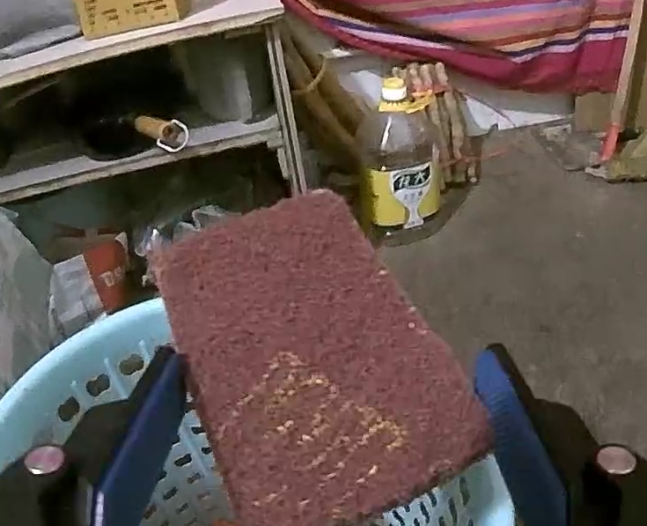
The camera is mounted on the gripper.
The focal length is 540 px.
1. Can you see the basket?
yep
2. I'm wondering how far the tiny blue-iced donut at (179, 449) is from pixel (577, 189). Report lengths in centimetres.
There isn't a tiny blue-iced donut in this view.
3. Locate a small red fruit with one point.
I can't spot any small red fruit.
